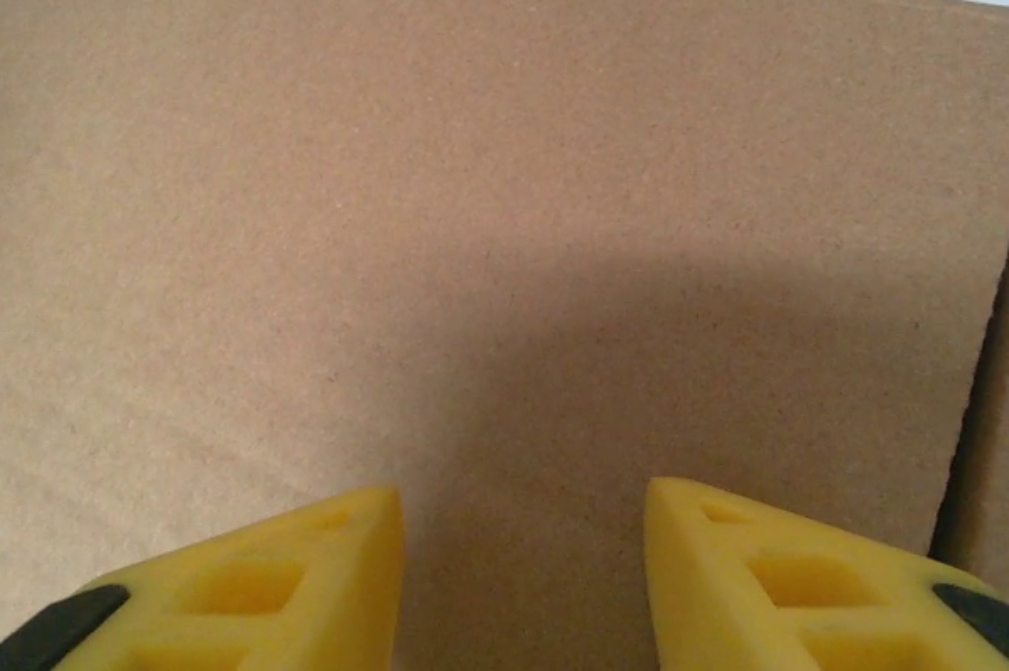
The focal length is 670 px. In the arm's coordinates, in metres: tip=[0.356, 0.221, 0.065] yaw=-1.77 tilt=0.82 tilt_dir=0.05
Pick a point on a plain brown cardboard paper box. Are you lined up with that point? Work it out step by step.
Plain brown cardboard paper box: pixel (503, 228)
Going straight down, the gripper lands at: (554, 514)
Gap right in the image ~ -0.007 m
Gap up in the image ~ 0.052 m
Image right, in the arm's axes = (cos(yaw), sin(yaw)) = (cos(-1.77), sin(-1.77)) = (-0.198, -0.980)
Image up, in the arm's axes = (-sin(yaw), cos(yaw)) = (0.980, -0.198)
Move = gap right * image right + gap up * image up = -0.007 * (-0.198, -0.980) + 0.052 * (0.980, -0.198) = (0.052, -0.003) m
Target = tip + move = (0.356, 0.221) + (0.052, -0.003) = (0.408, 0.218) m
Length of the move = sqrt(0.052**2 + (-0.003)**2) = 0.052 m
Lined up (within 0.02 m)? 0.052 >= 0.02, so no
